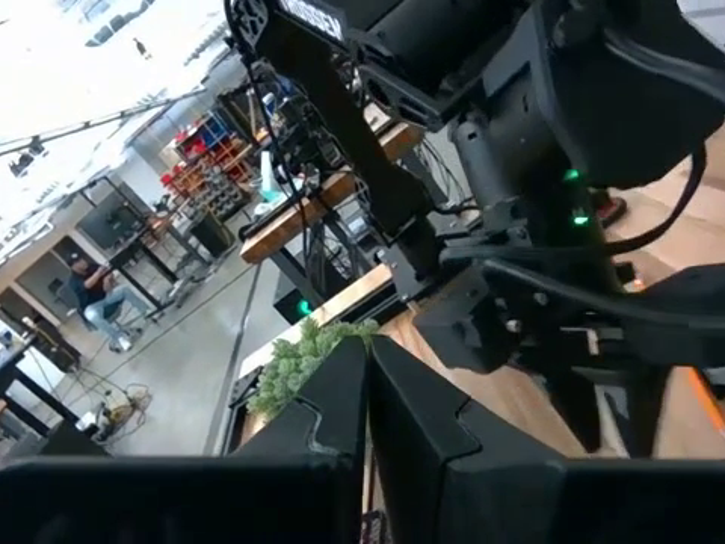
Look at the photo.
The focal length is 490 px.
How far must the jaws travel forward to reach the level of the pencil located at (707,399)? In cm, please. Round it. 18 cm
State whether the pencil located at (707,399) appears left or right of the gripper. Right
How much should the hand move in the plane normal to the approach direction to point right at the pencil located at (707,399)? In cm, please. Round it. 24 cm to the right and 13 cm down
